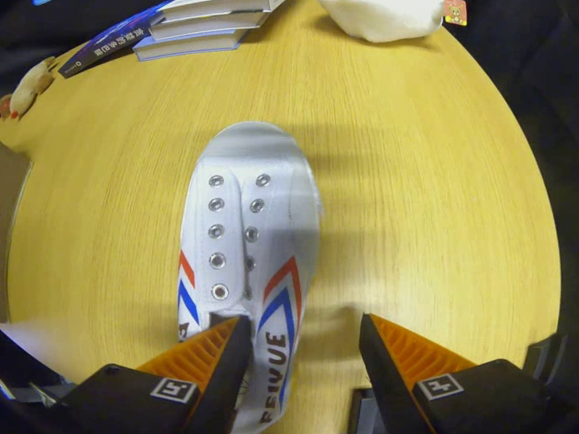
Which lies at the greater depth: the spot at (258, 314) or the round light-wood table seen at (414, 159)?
The round light-wood table seen at (414, 159)

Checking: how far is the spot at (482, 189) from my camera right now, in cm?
19.2 cm

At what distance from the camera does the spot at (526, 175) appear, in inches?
7.7 in

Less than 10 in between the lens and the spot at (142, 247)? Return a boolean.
True

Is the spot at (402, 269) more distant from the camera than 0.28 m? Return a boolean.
False

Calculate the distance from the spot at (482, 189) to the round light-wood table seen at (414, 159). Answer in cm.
7.4 cm

